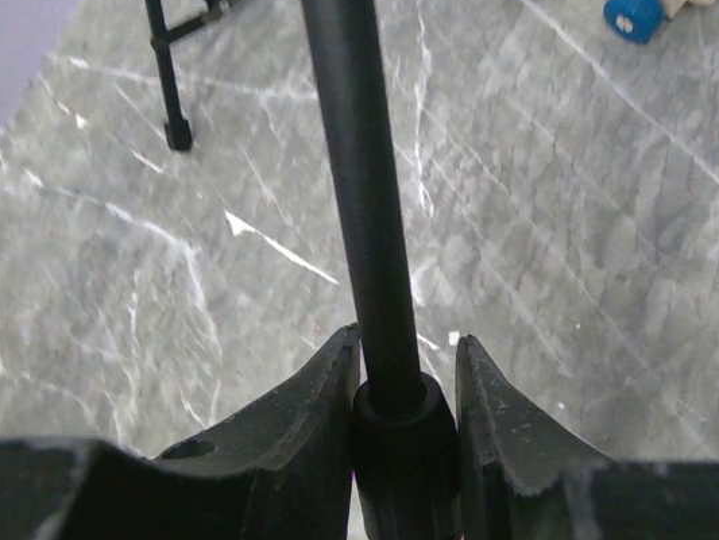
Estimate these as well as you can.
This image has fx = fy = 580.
Pixel [657, 131] — depth, in inches? Roughly is fine.
=> Around 10 inches
checking depth order, pixel [324, 425] or pixel [355, 454] nearer the camera?
=> Pixel [324, 425]
How far away does the thin matte black stand rod seen at [360, 177] sit from the point where this was shot, in inches? Roughly is fine.
=> Around 4 inches
